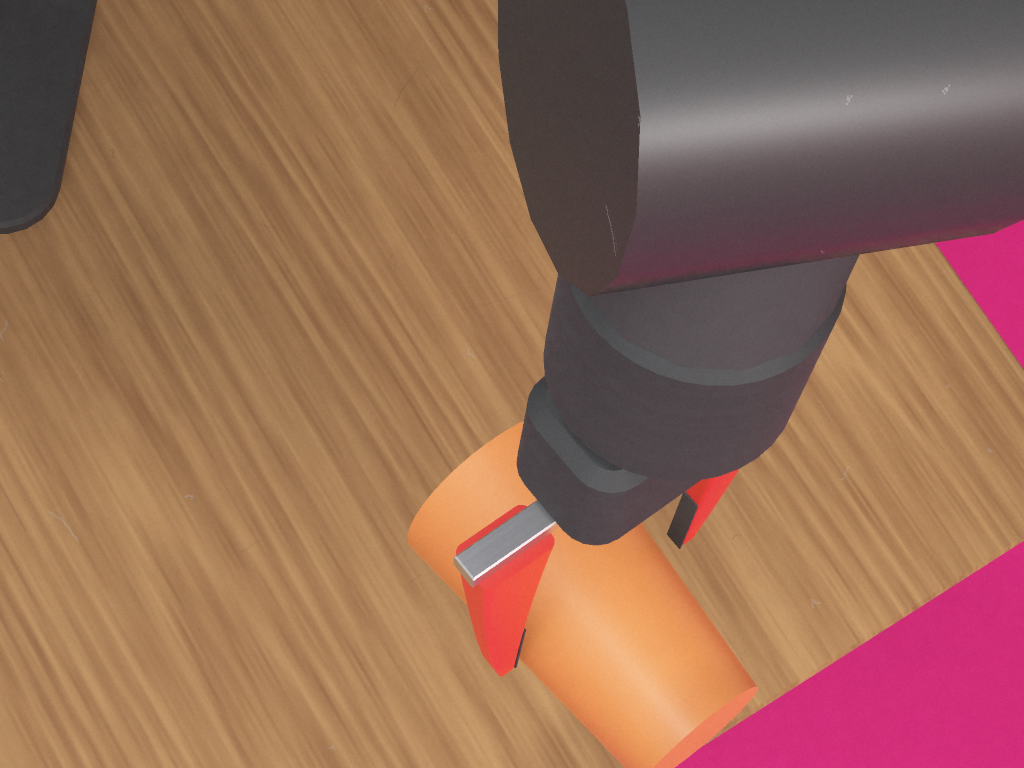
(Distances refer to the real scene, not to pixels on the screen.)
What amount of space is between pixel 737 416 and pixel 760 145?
113mm

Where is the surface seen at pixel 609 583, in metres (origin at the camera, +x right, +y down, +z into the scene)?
(0.031, 0.064, 0.565)

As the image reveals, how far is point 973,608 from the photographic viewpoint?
57.73 inches

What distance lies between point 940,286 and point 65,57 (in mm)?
411

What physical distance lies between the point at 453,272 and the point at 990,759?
2.761 ft

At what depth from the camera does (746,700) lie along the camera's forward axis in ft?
1.909

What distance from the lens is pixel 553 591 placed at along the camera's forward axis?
22.30 inches

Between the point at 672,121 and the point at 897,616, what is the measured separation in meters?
0.511

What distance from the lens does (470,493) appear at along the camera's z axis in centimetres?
57.6

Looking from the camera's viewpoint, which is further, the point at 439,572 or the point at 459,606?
the point at 459,606

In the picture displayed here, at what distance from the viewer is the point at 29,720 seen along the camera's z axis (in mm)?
677

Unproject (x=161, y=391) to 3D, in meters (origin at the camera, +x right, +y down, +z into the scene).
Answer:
(-0.146, 0.003, 0.733)

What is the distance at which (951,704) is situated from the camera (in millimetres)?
1433

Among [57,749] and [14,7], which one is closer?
[57,749]

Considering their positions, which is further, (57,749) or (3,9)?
(3,9)

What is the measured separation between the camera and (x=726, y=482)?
1.860ft

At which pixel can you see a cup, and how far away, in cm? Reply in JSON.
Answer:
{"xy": [599, 621], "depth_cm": 56.2}

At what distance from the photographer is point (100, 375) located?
731mm
